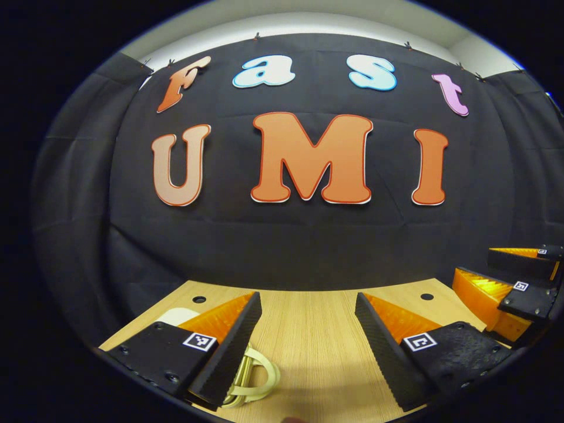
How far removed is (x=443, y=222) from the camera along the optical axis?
53.0 cm

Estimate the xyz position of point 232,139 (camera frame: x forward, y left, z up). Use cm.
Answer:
(57.7, 17.4, 27.2)

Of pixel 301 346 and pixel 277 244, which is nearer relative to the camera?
pixel 301 346

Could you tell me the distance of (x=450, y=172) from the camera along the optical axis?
48.5 centimetres

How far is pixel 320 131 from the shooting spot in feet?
1.70

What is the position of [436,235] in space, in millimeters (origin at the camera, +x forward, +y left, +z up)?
(545, -598, -106)

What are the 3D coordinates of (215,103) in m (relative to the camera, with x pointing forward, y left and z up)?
(0.562, 0.263, 0.449)

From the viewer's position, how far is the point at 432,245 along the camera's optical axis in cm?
55.8

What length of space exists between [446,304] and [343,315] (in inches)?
17.13

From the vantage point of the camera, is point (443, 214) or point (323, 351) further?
point (443, 214)

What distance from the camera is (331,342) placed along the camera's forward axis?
40.5 centimetres

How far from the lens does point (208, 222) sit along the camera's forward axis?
2.244 ft

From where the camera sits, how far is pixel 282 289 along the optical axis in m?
0.70

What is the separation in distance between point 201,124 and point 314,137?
42.7 cm

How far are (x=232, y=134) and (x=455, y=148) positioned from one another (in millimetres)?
828

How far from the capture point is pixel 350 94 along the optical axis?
1.615 ft

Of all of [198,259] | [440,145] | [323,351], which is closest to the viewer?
[323,351]

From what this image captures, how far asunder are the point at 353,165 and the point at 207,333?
1.900 ft

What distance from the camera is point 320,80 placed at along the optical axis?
0.46m

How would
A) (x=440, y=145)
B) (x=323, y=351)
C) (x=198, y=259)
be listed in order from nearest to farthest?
1. (x=323, y=351)
2. (x=440, y=145)
3. (x=198, y=259)

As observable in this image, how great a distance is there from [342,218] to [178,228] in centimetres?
67.3

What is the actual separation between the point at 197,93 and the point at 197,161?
1.158 ft
